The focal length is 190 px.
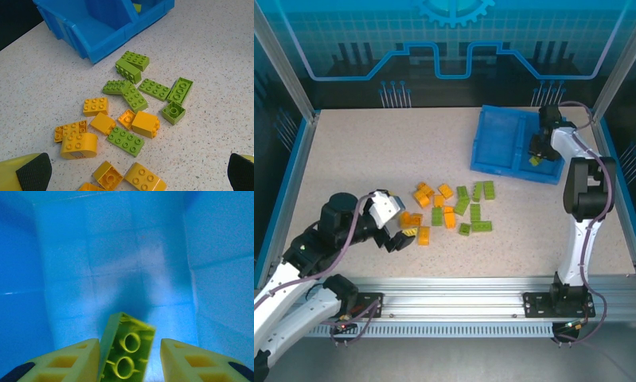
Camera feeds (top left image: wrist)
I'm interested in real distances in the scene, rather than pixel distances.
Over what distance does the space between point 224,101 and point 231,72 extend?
3.31 inches

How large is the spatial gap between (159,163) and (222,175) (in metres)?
0.10

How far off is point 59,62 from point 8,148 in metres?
0.24

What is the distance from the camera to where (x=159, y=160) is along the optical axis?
0.31 m

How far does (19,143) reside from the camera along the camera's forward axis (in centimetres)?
37.9

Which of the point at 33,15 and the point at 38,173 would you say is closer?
the point at 38,173

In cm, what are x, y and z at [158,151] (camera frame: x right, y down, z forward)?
(5.6, 9.9, 32.3)

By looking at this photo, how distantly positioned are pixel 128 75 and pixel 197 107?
16.4 centimetres

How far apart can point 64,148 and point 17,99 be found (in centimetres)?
22.1

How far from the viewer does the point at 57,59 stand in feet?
1.70

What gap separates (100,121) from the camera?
1.189ft

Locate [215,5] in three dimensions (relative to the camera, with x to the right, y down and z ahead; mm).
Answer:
(274, -279, 559)

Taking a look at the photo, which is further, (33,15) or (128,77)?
(33,15)

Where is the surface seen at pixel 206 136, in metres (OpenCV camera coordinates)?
(0.142, 0.074, 0.325)

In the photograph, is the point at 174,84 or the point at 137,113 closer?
the point at 137,113

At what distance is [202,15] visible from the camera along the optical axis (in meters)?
0.54

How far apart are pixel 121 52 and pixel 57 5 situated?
23.8 cm

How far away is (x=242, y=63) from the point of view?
0.41 metres

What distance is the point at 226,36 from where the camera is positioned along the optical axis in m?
0.47

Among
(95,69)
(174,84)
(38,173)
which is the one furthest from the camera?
(95,69)

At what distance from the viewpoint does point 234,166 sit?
8.5cm

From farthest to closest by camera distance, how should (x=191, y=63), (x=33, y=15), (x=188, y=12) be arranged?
(x=33, y=15) > (x=188, y=12) > (x=191, y=63)

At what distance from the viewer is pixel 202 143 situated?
31.9 centimetres
